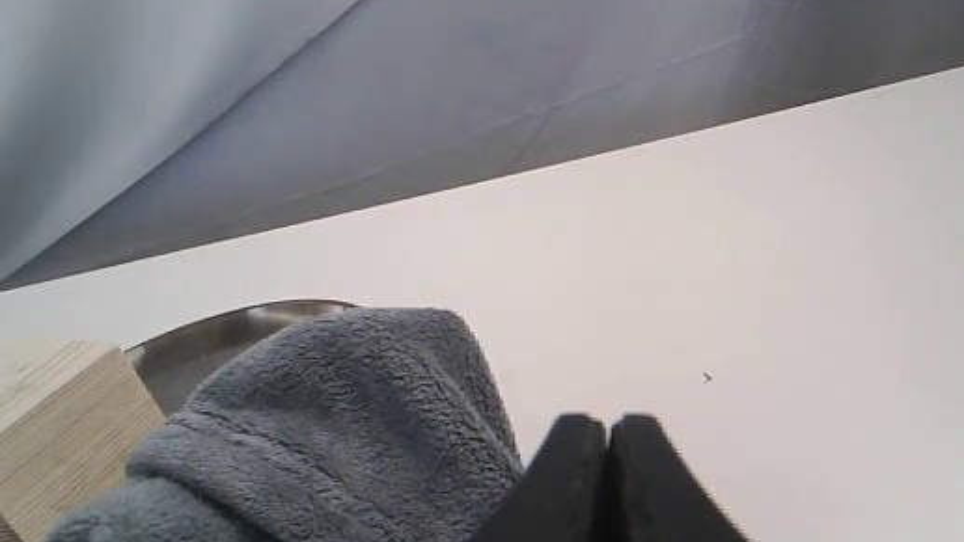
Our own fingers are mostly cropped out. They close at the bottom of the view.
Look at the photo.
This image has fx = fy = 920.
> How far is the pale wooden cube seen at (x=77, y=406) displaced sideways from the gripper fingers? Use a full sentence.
Compared with the fingertips, the pale wooden cube seen at (x=77, y=406) sits off to the side by 18.1 centimeters to the left.
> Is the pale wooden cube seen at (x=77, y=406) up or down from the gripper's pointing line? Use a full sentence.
To aim directly at the pale wooden cube seen at (x=77, y=406), the end effector must shift, in its own frame, down.
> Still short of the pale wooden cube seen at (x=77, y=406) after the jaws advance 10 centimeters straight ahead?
yep
